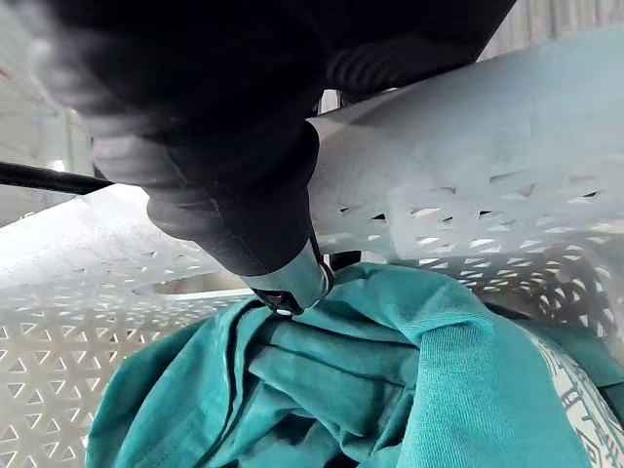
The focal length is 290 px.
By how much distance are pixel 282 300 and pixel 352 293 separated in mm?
36

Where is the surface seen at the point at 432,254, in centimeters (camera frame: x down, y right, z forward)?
(0.5, 5.8, 13.1)

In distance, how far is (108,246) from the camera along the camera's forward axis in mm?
105

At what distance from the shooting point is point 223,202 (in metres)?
0.06

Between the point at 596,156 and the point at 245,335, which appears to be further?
the point at 245,335

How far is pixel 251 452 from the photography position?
0.14m

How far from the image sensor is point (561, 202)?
99mm

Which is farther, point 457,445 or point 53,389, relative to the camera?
point 53,389

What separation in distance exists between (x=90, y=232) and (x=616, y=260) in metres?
0.22

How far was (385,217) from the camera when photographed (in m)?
0.10

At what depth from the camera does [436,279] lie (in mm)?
108

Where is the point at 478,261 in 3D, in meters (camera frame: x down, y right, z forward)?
(0.009, 0.087, 0.146)

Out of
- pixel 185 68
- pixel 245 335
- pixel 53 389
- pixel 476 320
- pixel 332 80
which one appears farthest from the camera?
pixel 53 389

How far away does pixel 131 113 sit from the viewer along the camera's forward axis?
0.141 ft

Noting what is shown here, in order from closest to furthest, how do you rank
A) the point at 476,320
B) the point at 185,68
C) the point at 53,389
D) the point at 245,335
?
the point at 185,68
the point at 476,320
the point at 245,335
the point at 53,389

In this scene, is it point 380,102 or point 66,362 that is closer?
point 380,102

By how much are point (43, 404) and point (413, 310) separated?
26.5 cm

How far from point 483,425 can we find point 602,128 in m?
0.08

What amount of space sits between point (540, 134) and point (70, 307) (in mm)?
237

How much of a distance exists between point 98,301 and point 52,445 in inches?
4.94

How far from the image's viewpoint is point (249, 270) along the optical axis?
0.255 ft

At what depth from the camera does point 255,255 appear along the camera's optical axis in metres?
0.07

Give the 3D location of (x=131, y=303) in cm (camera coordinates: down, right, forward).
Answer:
(3.8, -10.9, 18.6)
